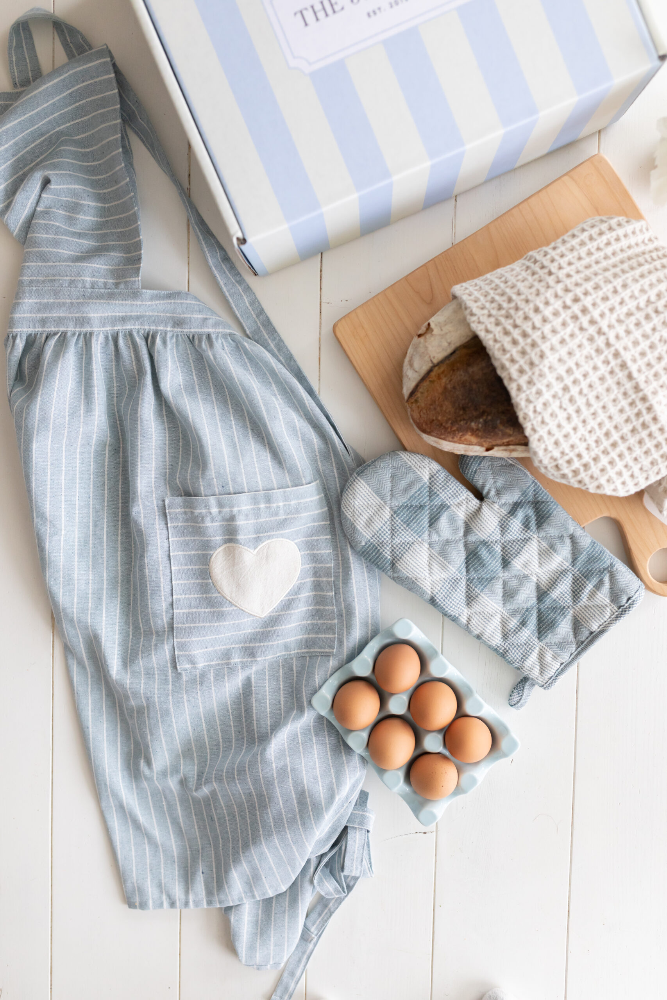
Seen from the camera, the ceramic egg holder tray near (421, 736) lies at a depth of 694 mm.
Seen from the camera, the spot at (382, 327) lies at a depth of 687 mm.
Seen from the camera, the blue plaid oven mitt near (491, 559) lies at a depth of 677 mm.
Seen from the camera, the apron pocket near (251, 577) lies at a depth of 677 mm.
Seen from the camera, the spot at (361, 559) lies at a depth of 698 mm.
Seen from the camera, the spot at (34, 384) lies at a depth of 678 mm.
